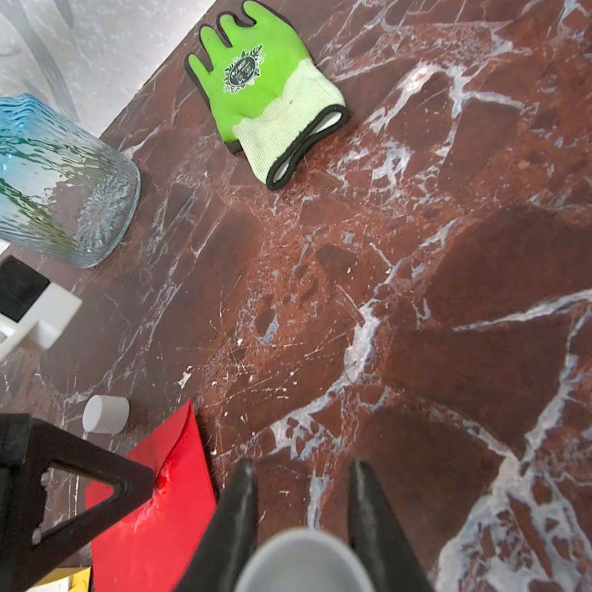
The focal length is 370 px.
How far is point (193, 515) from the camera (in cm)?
21.1
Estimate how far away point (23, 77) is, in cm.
47.9
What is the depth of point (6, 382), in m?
0.419
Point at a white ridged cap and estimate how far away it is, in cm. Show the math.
Position in the image: (106, 413)
Edges: (83, 413), (128, 416)
Span in the image = sqrt((128 - 83)**2 + (416 - 413)**2) = 45 px
Actual span ~ 3.1 cm
Distance from the camera = focal length * actual span / span in the image = 370 * 3.1 / 45 = 25.5 cm
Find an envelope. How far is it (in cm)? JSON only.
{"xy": [154, 515], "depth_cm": 22.8}
